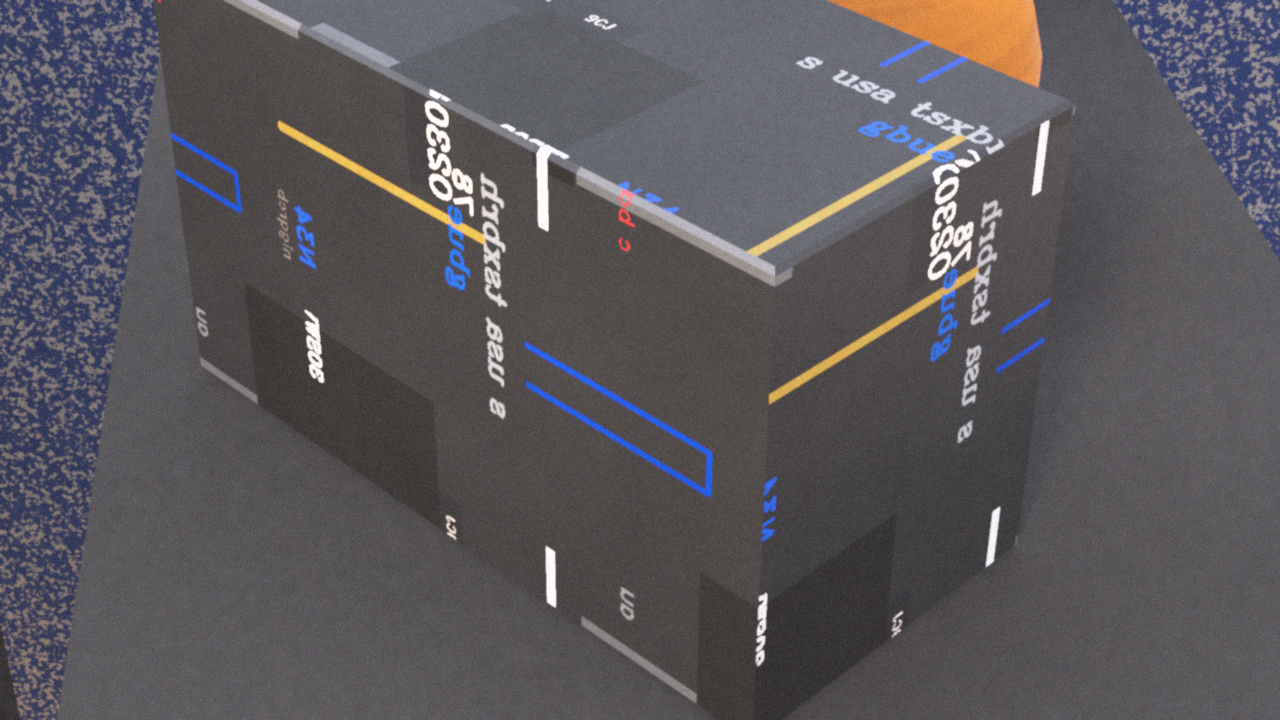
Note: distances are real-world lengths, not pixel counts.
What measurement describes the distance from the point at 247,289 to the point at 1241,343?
17.7 centimetres

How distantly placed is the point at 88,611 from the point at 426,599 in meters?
0.05

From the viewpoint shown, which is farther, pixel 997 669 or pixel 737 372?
pixel 997 669

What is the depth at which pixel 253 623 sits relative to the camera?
0.34 metres

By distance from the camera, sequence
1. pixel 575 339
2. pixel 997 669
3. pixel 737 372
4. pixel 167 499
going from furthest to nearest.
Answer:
pixel 167 499
pixel 997 669
pixel 575 339
pixel 737 372

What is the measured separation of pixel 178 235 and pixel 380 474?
92 mm

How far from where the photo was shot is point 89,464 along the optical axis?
1.02m

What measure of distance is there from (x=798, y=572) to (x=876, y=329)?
37 mm

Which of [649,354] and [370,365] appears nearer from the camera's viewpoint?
[649,354]

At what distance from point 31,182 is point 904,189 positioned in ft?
2.32

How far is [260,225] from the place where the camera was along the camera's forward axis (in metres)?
0.36

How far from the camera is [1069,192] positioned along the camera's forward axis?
44.4cm

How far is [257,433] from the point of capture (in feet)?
1.24

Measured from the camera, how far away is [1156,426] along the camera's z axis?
380mm

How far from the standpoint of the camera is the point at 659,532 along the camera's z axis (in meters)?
0.31

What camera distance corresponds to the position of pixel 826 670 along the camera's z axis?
32.4 cm

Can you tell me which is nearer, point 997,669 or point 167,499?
point 997,669

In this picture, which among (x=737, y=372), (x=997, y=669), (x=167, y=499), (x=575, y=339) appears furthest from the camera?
(x=167, y=499)

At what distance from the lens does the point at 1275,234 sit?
91.8cm

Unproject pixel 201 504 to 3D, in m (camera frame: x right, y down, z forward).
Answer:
(-0.071, 0.023, 0.361)

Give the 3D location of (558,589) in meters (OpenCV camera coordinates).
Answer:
(-0.012, 0.035, 0.337)

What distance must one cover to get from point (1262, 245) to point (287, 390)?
18.9 cm

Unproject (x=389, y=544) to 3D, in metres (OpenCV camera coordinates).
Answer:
(-0.040, 0.029, 0.353)
